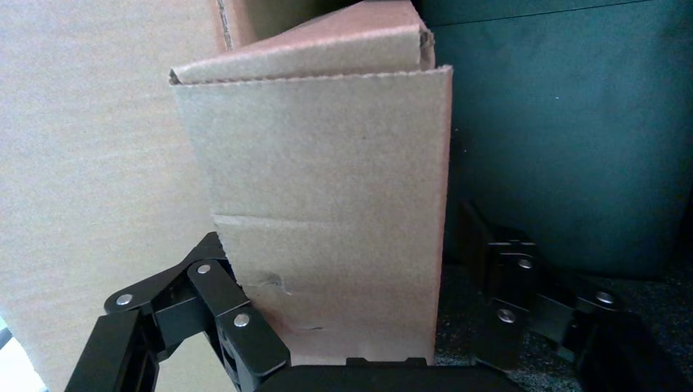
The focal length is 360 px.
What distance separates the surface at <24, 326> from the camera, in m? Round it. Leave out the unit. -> 0.19
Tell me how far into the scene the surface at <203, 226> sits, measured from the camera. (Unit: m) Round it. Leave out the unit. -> 0.19
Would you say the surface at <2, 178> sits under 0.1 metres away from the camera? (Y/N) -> N
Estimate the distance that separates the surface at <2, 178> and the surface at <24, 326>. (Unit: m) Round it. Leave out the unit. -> 0.09
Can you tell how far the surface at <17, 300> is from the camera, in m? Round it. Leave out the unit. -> 0.19
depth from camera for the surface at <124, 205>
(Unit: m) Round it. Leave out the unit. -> 0.18
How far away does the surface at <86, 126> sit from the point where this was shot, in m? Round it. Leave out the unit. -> 0.16
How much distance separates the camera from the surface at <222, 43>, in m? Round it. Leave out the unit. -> 0.16
